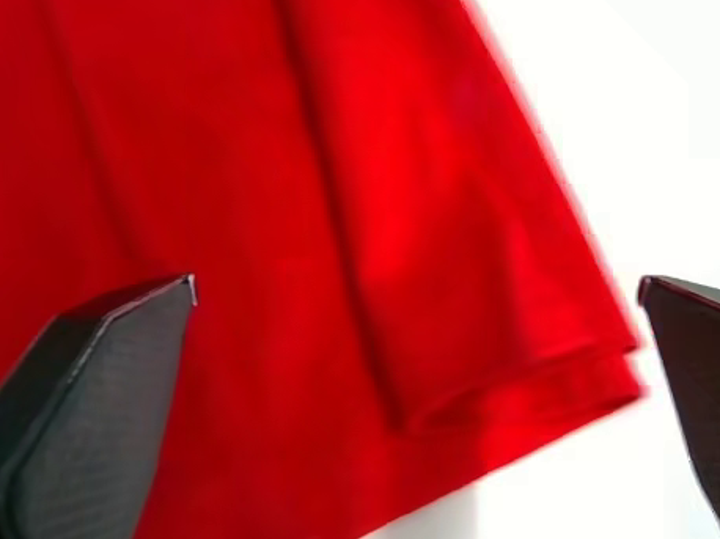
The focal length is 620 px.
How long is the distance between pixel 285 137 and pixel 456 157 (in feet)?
0.136

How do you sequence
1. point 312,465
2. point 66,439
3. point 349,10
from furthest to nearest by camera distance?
1. point 349,10
2. point 312,465
3. point 66,439

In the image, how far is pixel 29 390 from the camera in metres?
0.064

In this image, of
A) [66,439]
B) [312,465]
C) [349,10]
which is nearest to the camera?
[66,439]

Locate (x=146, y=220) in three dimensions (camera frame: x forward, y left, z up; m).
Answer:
(0.130, 0.044, 0.010)

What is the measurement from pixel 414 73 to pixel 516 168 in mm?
37

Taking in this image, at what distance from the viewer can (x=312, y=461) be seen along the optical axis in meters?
0.118

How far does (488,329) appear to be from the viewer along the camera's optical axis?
127 millimetres

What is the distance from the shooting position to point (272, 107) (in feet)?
0.492

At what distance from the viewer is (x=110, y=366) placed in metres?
0.073

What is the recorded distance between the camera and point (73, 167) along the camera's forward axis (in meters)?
0.133

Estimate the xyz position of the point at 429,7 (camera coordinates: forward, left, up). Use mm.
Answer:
(169, -20, 74)

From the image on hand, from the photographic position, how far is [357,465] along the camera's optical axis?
119 mm

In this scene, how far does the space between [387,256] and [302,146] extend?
35 millimetres

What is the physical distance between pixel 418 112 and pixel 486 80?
0.076 ft

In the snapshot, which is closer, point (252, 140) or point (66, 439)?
point (66, 439)

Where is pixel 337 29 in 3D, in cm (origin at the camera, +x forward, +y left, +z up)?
(15.8, 0.6, 6.3)

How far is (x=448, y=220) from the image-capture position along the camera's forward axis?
13.9 centimetres

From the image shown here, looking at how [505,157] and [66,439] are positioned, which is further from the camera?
[505,157]

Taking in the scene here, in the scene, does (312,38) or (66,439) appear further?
(312,38)

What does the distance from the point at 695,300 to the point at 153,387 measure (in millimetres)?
76

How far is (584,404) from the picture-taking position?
0.421ft

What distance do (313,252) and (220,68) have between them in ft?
0.182
